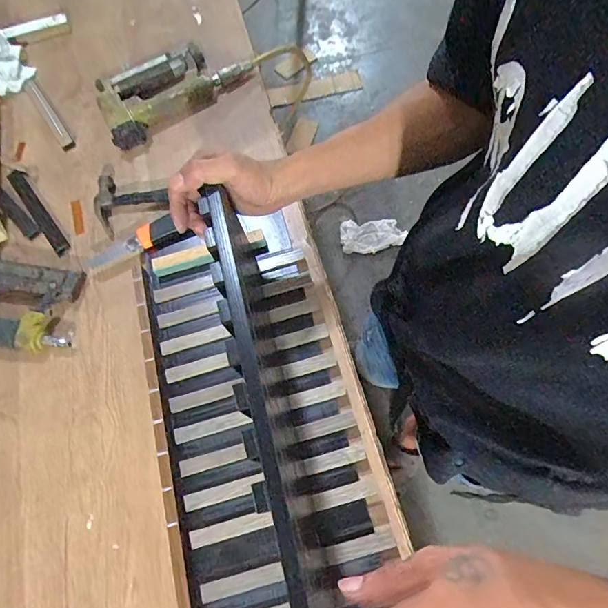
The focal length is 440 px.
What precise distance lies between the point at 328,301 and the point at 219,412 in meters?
0.196

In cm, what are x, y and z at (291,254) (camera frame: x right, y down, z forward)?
(-1.7, -6.7, 59.1)

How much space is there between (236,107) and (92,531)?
663 mm

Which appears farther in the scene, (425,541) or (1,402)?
(425,541)

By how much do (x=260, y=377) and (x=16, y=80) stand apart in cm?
62.2

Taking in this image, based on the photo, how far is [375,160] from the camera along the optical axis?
0.465 meters

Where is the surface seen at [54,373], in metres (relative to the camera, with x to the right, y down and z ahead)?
(-0.317, 0.089, 0.561)

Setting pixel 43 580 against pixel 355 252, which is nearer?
pixel 43 580

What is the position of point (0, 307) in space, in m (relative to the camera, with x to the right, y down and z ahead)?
(-0.408, 0.004, 0.595)

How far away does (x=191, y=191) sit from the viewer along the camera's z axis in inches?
16.41

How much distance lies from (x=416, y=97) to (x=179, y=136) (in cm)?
41.9

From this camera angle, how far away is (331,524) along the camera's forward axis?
0.468 m

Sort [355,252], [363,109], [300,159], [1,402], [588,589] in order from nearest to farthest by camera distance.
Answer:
1. [588,589]
2. [300,159]
3. [1,402]
4. [355,252]
5. [363,109]

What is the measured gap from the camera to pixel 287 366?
53.5 centimetres

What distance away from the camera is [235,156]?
1.390 ft

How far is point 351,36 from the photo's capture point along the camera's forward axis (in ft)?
8.228

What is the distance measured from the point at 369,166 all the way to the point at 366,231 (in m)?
1.275

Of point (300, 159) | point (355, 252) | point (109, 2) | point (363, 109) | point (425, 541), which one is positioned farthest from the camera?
point (363, 109)

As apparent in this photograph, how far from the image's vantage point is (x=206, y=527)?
1.546ft

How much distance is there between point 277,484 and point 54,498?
0.261 metres

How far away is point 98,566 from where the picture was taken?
0.479 meters

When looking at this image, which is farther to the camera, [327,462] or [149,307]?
[149,307]

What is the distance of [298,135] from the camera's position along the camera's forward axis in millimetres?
2014
